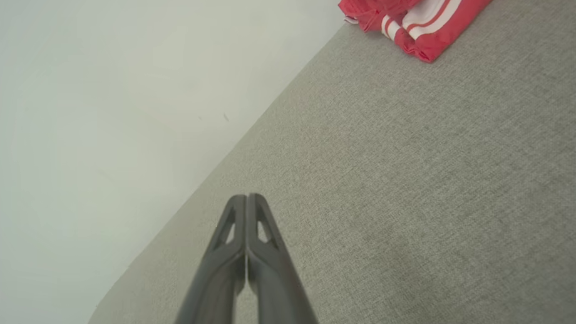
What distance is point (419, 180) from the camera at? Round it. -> 20 cm
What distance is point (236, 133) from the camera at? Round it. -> 63 cm
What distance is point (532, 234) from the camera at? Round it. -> 14 cm
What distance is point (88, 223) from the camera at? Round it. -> 66 cm
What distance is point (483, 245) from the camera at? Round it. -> 15 cm
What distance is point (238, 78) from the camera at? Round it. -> 58 cm
